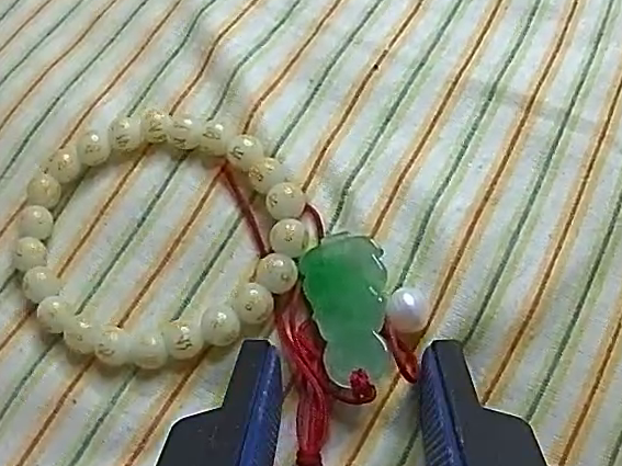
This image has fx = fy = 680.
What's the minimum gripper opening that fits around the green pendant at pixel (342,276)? About 0.013 m, judging by the image.
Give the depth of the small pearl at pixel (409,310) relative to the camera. 0.125 m or so.
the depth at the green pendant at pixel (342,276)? About 0.126 m.
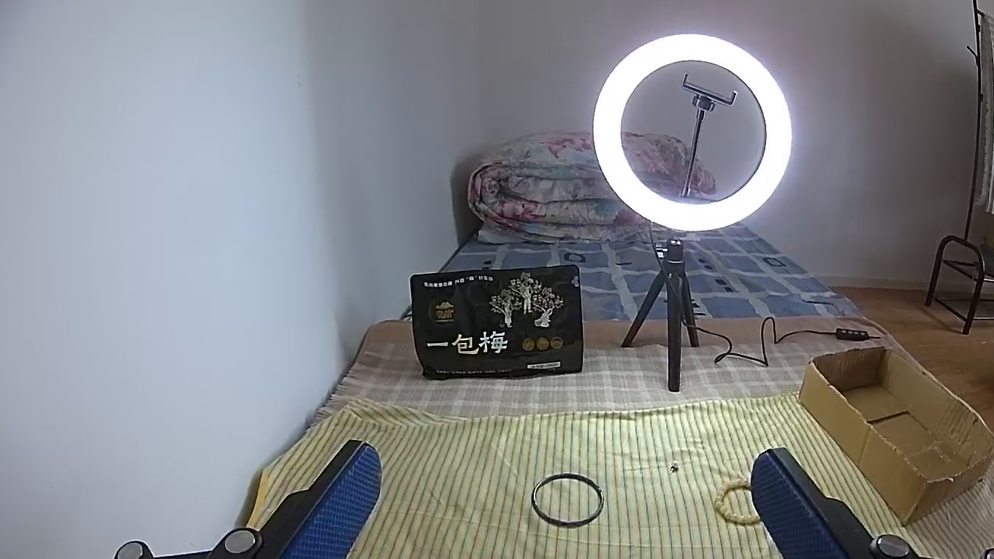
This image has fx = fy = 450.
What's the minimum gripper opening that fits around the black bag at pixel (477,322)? About 0.148 m, judging by the image.
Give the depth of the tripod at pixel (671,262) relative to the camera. 0.606 m or so.
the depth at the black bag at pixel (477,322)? About 0.611 m.
